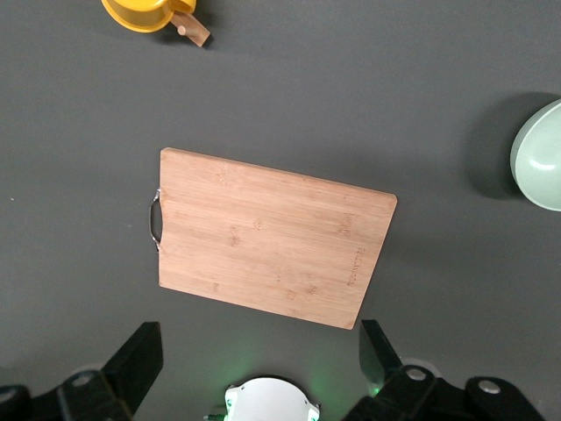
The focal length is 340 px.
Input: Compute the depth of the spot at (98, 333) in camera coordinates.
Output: 65.5 cm
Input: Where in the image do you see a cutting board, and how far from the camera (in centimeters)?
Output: (263, 237), 50.4 cm
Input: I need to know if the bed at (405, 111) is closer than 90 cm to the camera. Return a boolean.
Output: no bed in this image
